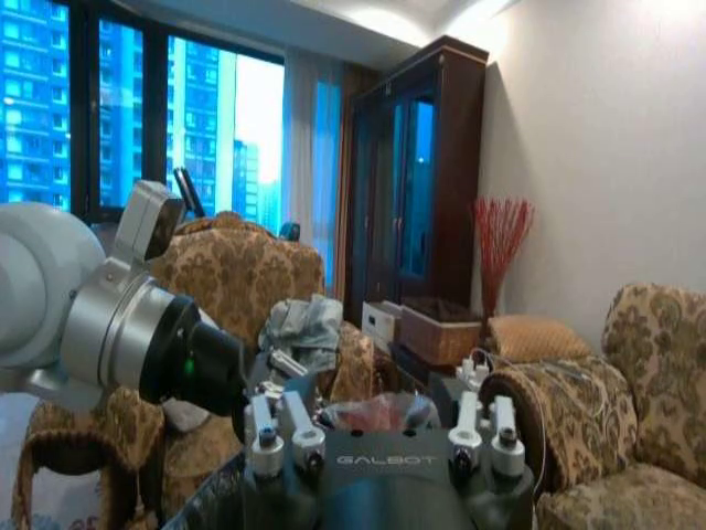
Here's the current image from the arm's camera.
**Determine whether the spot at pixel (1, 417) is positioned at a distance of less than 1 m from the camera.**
Nope.

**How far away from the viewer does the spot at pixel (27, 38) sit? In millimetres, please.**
2900 mm.

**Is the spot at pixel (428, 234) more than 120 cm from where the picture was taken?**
Yep.

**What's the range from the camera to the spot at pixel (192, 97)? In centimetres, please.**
344.8 cm.

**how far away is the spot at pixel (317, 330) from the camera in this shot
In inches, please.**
60.8 in.

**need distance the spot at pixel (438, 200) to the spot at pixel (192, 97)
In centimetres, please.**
249.7 cm.

